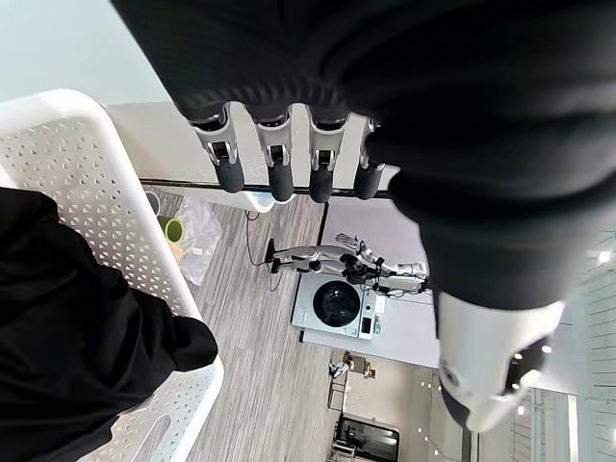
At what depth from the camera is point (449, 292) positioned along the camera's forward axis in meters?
0.097

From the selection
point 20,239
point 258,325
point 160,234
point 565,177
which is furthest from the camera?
point 258,325

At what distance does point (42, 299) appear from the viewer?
0.667 ft

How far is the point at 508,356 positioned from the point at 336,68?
0.113 meters

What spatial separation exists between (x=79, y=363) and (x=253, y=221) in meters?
1.155

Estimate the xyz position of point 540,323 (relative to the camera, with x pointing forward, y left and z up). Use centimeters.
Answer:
(9.7, -7.3, -2.5)

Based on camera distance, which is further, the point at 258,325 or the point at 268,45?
the point at 258,325

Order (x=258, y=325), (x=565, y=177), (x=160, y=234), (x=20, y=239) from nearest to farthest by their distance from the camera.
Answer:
1. (x=565, y=177)
2. (x=20, y=239)
3. (x=160, y=234)
4. (x=258, y=325)

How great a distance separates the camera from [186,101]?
0.089 m

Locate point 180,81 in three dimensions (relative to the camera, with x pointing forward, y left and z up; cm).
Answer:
(8.2, 3.6, 4.4)

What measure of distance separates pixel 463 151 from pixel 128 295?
10.68 inches

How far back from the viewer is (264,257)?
149.7 centimetres

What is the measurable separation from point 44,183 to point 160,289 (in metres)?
0.127

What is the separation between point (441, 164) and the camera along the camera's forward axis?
0.214 feet

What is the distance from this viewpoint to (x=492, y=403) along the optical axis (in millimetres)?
136

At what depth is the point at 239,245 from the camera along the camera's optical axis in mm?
1239

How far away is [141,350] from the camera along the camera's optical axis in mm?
249

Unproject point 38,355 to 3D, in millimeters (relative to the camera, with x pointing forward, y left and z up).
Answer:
(191, 175, -70)

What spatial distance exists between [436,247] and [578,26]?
5.1 centimetres

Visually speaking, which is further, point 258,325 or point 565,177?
point 258,325

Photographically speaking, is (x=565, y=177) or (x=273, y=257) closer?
(x=565, y=177)

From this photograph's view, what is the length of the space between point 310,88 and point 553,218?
6.5 cm

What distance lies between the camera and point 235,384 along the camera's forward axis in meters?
1.368
